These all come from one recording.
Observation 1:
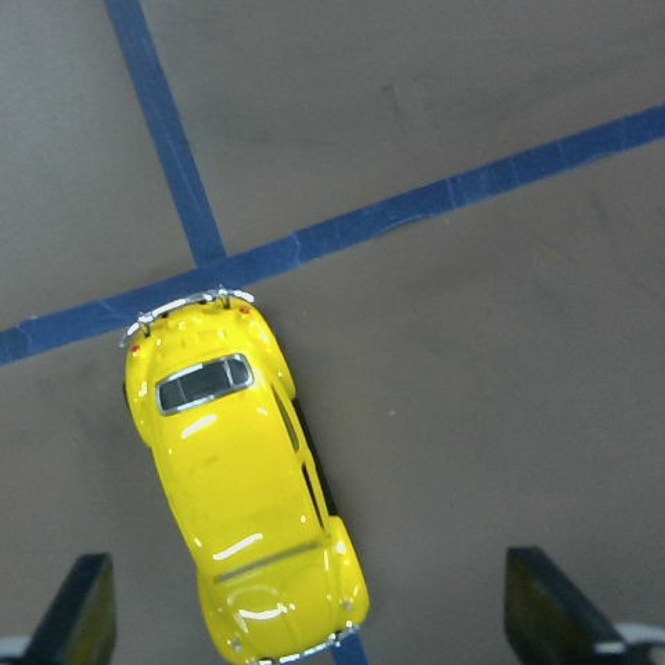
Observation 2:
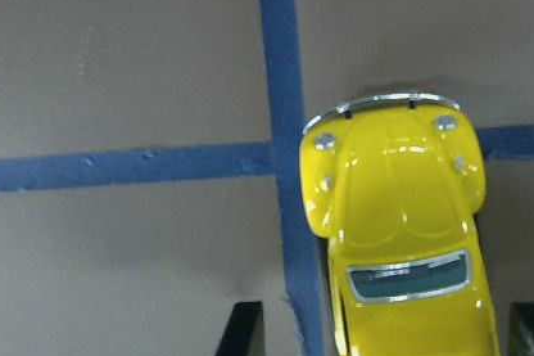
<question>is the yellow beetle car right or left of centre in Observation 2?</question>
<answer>right</answer>
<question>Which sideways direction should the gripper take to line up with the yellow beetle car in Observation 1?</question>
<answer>left</answer>
